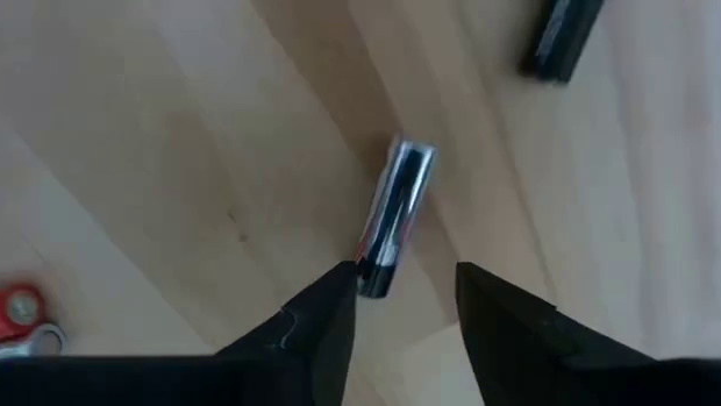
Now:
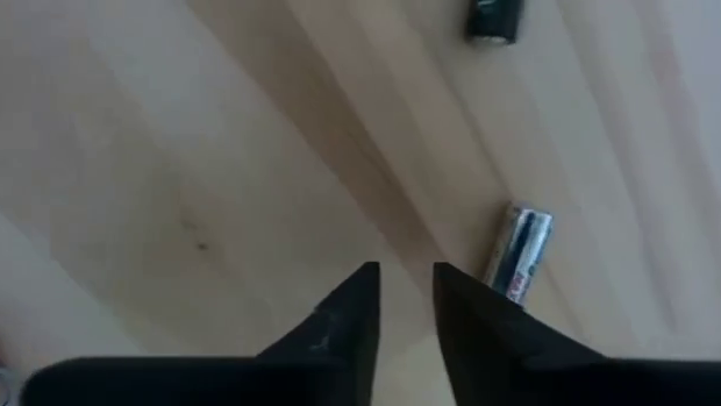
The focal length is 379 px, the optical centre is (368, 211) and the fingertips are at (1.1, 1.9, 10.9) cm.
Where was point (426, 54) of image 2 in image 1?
[478, 80]
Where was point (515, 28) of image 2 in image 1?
[570, 71]
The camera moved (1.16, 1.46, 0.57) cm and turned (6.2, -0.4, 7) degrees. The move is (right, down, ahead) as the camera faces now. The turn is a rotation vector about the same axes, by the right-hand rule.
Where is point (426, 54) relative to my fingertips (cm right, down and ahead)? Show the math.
In image 1: (478, 80)
Lens distortion: small
With the camera's turn undone = (478, 80) rotated by (-6.2, 0.4, -7) degrees = (463, 112)
Shift in y = 112 - 54 = 58 px
Pixels from centre = 112 - 211 = -99 px
Depth = (focal length × move down - pixels from centre × move ahead) / shift = (379 × 1.46 - (-99) × 0.57) / 58 = (553.34 - (-56.43)) / 58 = 609.77 / 58 = 10.5 cm
Right of the camera = (x - centre x) × depth / focal length = (426 - 368) × 10.5 / 379 = 1.6 cm
Down from the camera = (y - centre y) × depth / focal length = (54 - 211) × 10.5 / 379 = -4.3 cm
From the fingertips = (right, down, depth) - fingertips = (1.6, -4.3, 10.5) - (1.1, 1.9, 10.9) = (0.5, -6.2, -0.4) cm
Between the fingers? no
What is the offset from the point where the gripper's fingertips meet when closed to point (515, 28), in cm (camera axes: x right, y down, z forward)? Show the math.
In image 1: (570, 71)
Lens distortion: small
With the camera's turn undone = (570, 71) rotated by (-6.2, 0.4, -7) degrees = (550, 93)
Shift in y = 93 - 28 = 65 px
Pixels from centre = 93 - 211 = -118 px
Depth = (focal length × move down - pixels from centre × move ahead) / shift = (379 × 1.46 - (-118) × 0.57) / 65 = (553.34 - (-67.26)) / 65 = 620.6 / 65 = 9.5 cm
Right of the camera = (x - centre x) × depth / focal length = (515 - 368) × 9.5 / 379 = 3.7 cm
Down from the camera = (y - centre y) × depth / focal length = (28 - 211) × 9.5 / 379 = -4.6 cm
From the fingertips = (right, down, depth) - fingertips = (3.7, -4.6, 9.5) - (1.1, 1.9, 10.9) = (2.6, -6.5, -1.4) cm
Between the fingers? no
